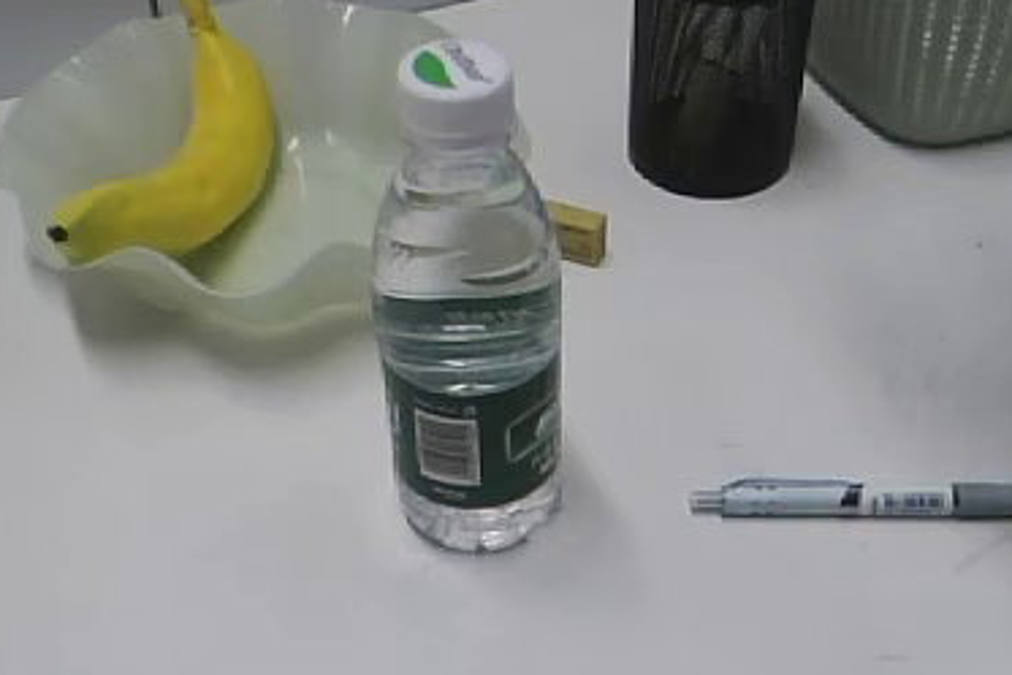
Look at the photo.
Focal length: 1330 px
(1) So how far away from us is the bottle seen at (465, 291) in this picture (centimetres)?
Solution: 38.6
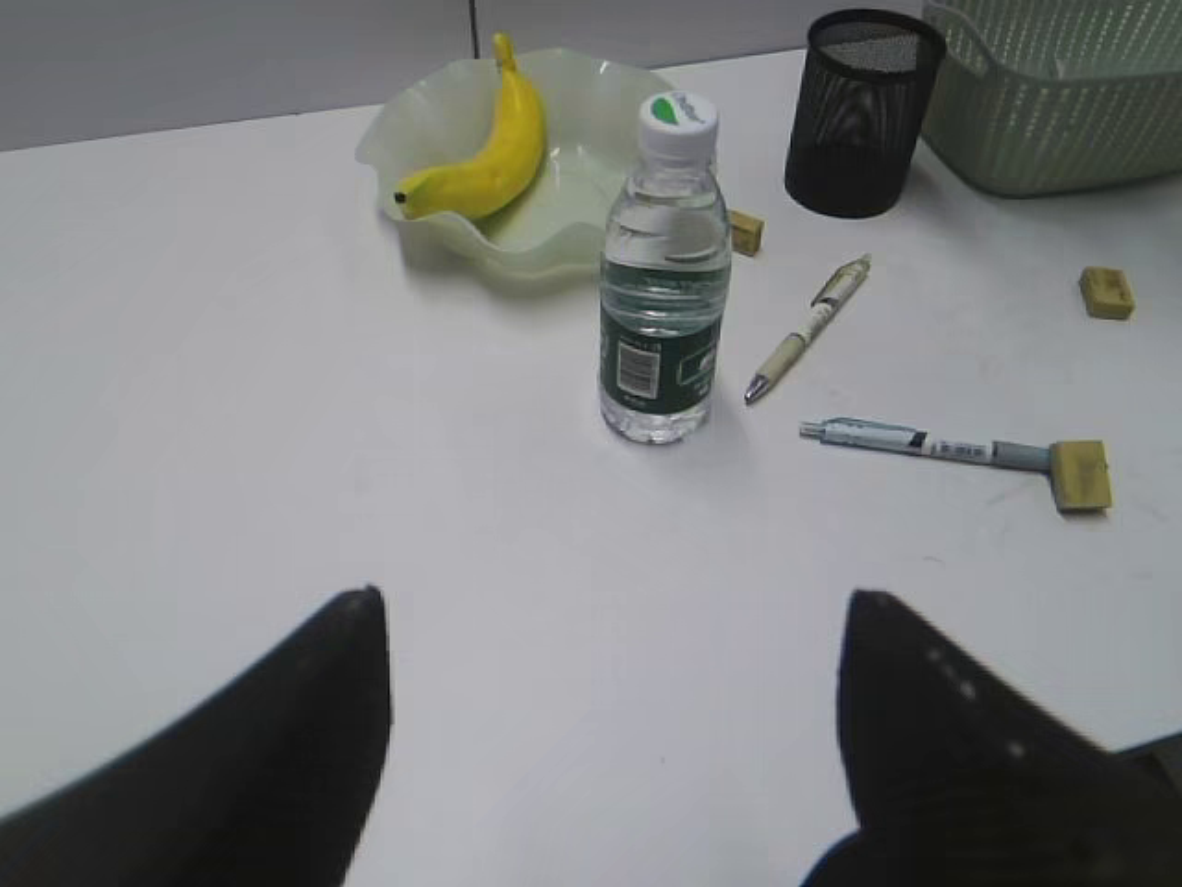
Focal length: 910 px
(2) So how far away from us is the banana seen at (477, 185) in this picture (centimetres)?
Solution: 54.5
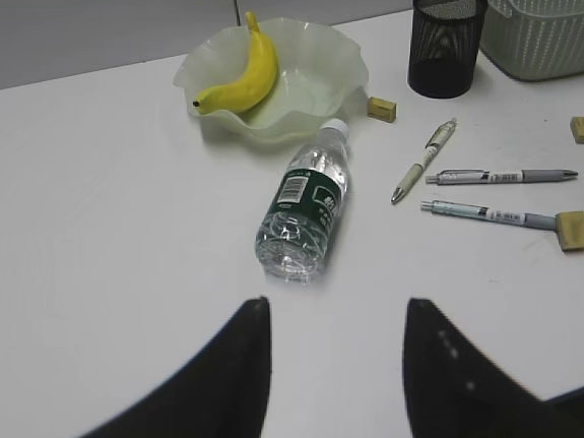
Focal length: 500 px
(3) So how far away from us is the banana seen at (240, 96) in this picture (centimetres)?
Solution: 55.2
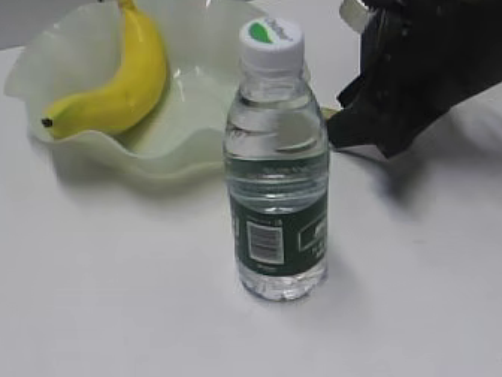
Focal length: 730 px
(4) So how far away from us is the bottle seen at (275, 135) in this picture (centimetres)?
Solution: 37.8
